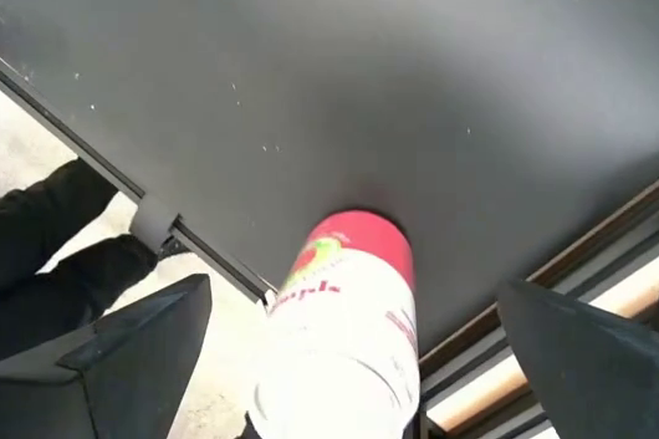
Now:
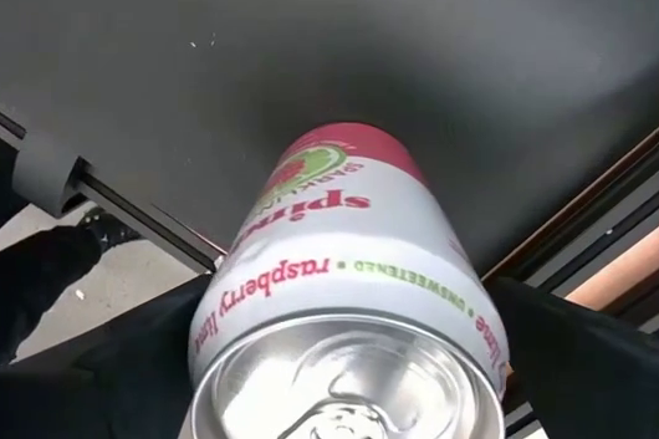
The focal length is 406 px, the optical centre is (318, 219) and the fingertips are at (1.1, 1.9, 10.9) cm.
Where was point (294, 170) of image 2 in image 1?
[309, 258]
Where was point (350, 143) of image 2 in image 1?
[347, 236]
